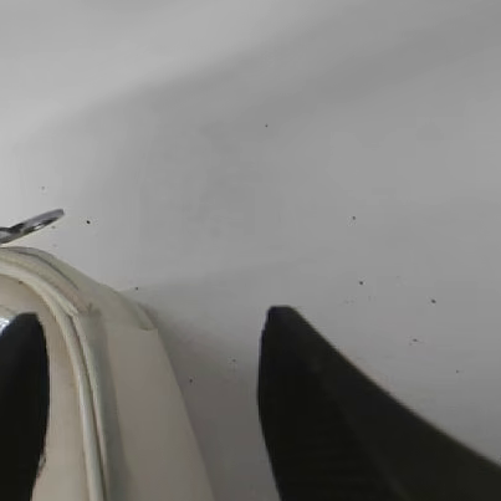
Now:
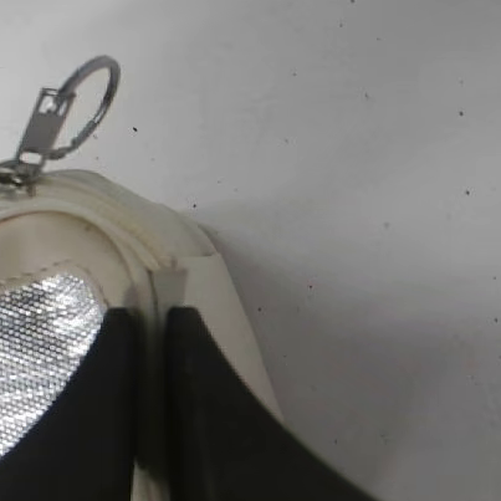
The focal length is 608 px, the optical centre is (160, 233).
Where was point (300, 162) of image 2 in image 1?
[225, 252]
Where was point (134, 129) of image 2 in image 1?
[88, 222]
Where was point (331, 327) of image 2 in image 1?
[251, 396]
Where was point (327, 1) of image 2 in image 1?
[248, 124]
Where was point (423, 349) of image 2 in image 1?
hidden
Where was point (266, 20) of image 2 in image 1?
[199, 136]
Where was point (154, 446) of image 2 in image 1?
moved
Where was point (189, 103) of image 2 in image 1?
[135, 201]
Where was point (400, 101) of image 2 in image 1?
[306, 205]
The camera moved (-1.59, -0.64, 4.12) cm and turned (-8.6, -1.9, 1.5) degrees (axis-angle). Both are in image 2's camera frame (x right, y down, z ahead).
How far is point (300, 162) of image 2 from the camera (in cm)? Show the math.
In image 1: (225, 252)
Lens distortion: small
Without the rotation = (225, 252) rotated by (8.6, 1.9, -1.5) degrees = (245, 158)
Shift in x = 245 - 300 = -55 px
Pixels from centre = 245 - 160 = 85 px
Depth = (focal length * move right - pixels from centre * move ahead) / shift = (608 * (-1.59) - 85 * 4.12) / (-55) = (-966.72 - 350.2) / (-55) = -1316.92 / (-55) = 23.9 cm
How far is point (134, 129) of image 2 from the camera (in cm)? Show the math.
In image 1: (88, 222)
Lens distortion: small
Without the rotation = (88, 222) rotated by (8.6, 1.9, -1.5) degrees = (106, 132)
Shift in x = 106 - 134 = -28 px
Pixels from centre = 106 - 160 = -54 px
Depth = (focal length * move right - pixels from centre * move ahead) / shift = (608 * (-1.59) - (-54) * 4.12) / (-28) = (-966.72 - (-222.48)) / (-28) = -744.24 / (-28) = 26.6 cm
